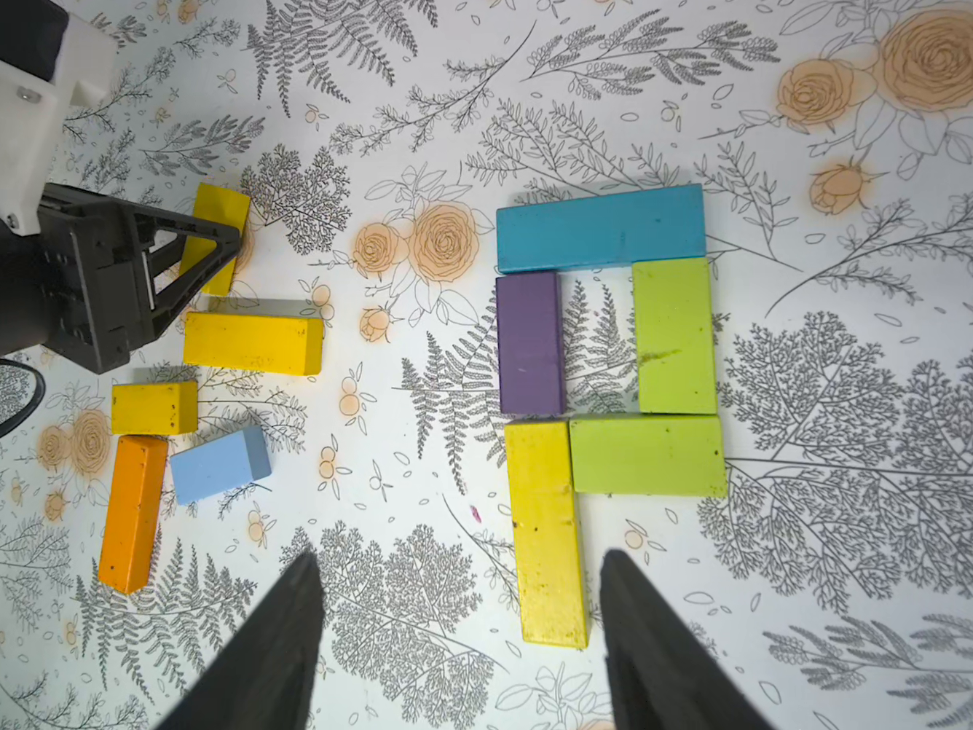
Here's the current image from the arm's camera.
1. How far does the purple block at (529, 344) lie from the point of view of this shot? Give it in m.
0.227 metres
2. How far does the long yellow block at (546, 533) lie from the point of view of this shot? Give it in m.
0.219 metres
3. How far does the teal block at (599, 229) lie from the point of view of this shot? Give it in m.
0.219 metres
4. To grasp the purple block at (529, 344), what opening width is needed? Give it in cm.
3.0 centimetres
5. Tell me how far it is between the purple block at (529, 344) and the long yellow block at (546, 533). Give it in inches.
3.1 inches
